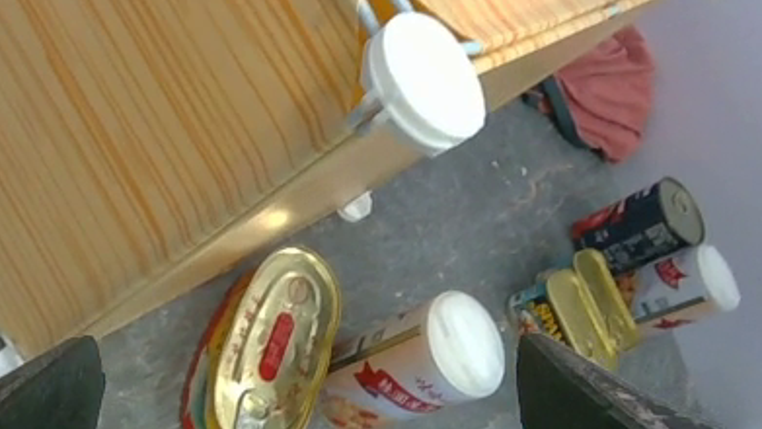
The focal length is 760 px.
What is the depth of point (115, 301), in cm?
32.1
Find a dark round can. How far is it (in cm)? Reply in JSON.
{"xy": [640, 223], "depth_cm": 74.7}
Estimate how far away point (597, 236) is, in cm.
78.3
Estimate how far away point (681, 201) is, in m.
0.760
